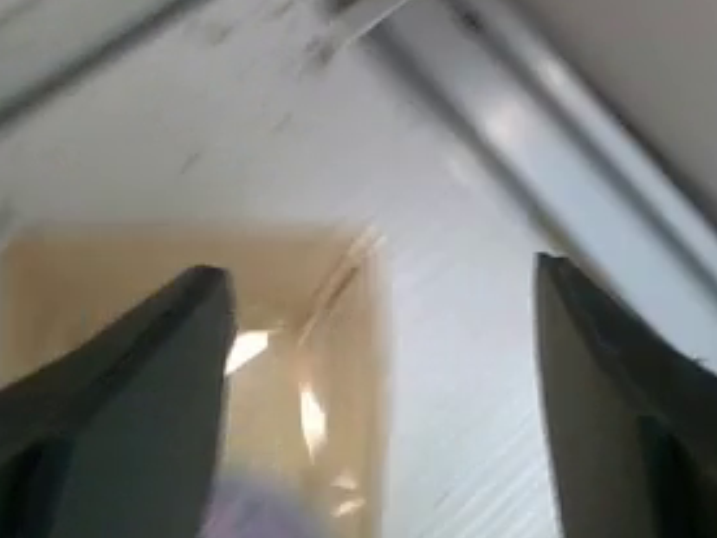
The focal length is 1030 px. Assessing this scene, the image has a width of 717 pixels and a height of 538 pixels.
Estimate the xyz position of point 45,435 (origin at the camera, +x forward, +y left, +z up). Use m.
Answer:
(0.088, 0.026, -0.013)

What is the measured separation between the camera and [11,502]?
0.242 feet

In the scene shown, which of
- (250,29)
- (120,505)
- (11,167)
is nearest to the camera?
(120,505)

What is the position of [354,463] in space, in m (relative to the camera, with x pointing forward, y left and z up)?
(0.286, 0.001, -0.052)

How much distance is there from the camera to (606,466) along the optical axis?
9.3 cm

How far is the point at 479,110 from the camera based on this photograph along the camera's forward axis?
0.336 metres

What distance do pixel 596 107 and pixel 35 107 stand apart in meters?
0.181

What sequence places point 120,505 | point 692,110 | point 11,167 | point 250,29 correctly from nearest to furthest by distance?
point 120,505
point 11,167
point 250,29
point 692,110

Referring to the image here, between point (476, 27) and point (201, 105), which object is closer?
point (201, 105)

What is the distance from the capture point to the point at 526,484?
293mm

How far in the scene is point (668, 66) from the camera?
329 millimetres

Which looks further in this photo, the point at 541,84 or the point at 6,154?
the point at 541,84

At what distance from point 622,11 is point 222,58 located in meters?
0.132

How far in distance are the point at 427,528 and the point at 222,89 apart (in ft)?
0.452

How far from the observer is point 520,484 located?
0.293 m

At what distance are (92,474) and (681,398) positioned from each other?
0.168 feet

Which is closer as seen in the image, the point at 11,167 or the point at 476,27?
the point at 11,167

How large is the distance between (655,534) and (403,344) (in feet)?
0.730

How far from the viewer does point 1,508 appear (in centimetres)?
7.2

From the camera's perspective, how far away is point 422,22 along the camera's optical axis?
341mm

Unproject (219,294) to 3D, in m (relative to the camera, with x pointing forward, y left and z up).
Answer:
(0.138, 0.018, -0.003)

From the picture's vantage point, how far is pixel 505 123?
336mm
